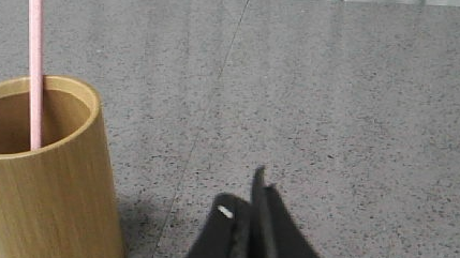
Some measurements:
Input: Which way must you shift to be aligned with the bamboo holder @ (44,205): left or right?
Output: Left
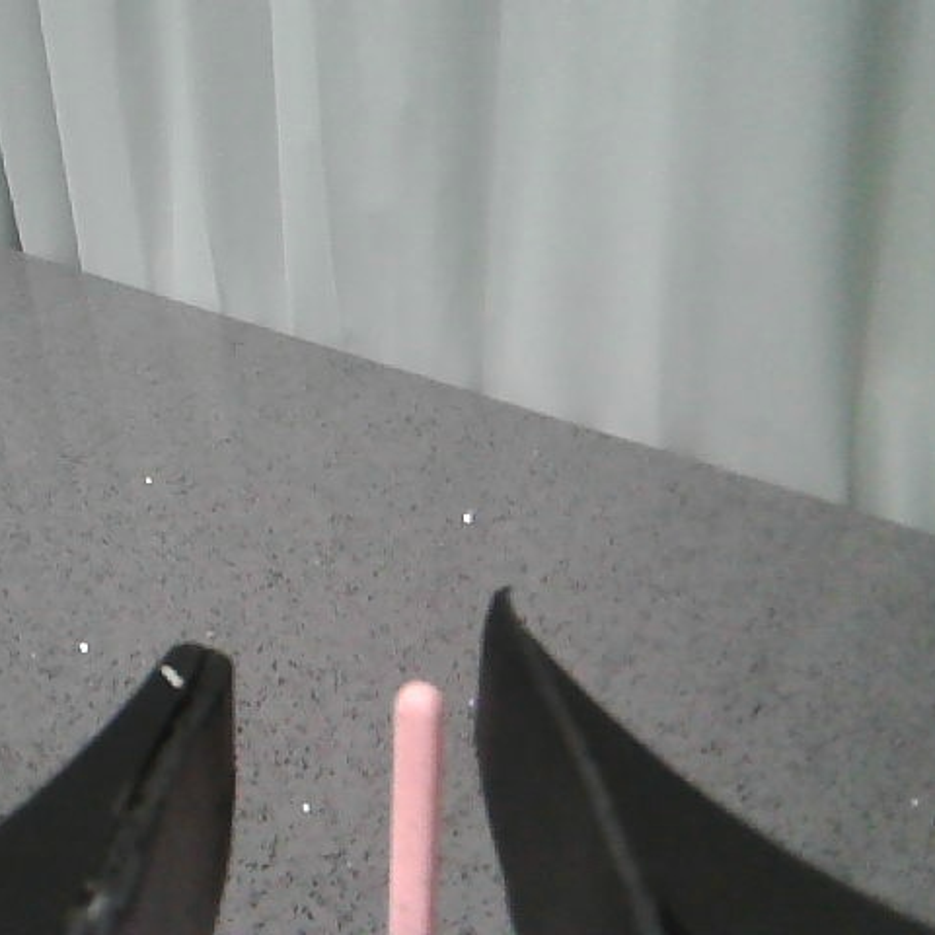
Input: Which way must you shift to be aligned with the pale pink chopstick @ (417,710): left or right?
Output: Right
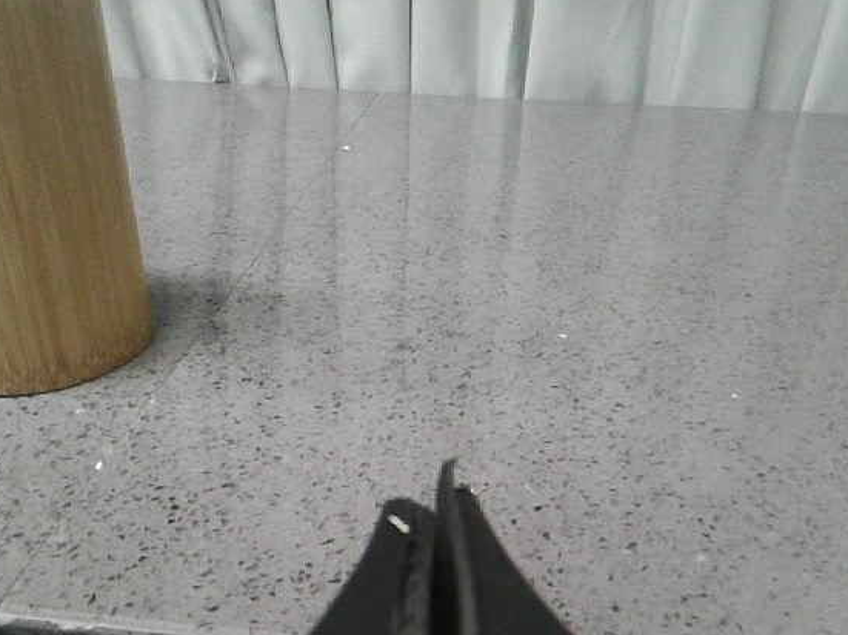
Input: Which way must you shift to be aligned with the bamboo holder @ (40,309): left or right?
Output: Left
